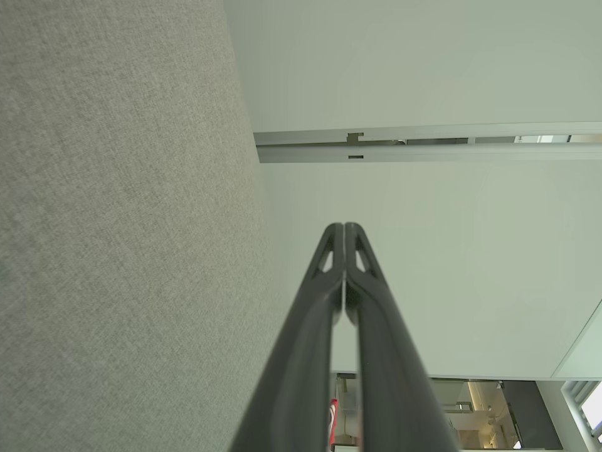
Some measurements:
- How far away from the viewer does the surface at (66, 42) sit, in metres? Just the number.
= 0.152
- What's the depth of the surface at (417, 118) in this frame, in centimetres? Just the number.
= 61.8
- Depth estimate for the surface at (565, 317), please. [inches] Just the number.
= 35.4
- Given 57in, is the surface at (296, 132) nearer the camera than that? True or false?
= True
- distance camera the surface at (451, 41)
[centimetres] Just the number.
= 52.2
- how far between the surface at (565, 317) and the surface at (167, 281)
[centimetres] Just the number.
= 120.7
